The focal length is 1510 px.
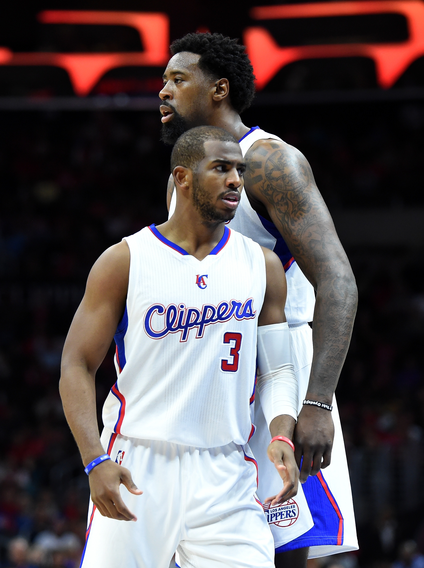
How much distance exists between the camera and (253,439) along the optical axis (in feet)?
19.4

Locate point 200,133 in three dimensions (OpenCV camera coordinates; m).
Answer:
(-0.04, -0.54, 5.43)

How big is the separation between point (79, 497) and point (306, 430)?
51.7 ft

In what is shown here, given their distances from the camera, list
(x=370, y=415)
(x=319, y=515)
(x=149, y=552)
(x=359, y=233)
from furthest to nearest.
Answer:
(x=359, y=233), (x=370, y=415), (x=319, y=515), (x=149, y=552)

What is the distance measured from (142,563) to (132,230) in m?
24.2

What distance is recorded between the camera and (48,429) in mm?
23250

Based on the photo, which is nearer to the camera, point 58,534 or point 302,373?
point 302,373

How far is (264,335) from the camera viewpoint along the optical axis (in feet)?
17.6

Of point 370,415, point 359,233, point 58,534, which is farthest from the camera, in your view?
point 359,233

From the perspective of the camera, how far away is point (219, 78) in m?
6.64

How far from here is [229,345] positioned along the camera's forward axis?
517 cm

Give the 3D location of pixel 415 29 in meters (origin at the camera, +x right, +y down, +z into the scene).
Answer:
(3.04, -3.80, 22.62)

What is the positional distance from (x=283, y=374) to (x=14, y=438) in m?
18.0

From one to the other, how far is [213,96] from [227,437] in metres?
1.90

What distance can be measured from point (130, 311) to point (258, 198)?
3.24 feet

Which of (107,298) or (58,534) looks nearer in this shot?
(107,298)

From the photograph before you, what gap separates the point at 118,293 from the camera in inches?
202

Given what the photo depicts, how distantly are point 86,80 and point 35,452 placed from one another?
5906mm

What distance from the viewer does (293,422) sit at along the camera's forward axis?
204 inches

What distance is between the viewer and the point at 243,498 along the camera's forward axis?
5141 millimetres

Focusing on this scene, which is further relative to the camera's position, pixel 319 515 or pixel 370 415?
pixel 370 415

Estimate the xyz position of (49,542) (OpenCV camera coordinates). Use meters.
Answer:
(-1.98, 3.13, 18.39)

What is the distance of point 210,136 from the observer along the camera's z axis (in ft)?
17.6
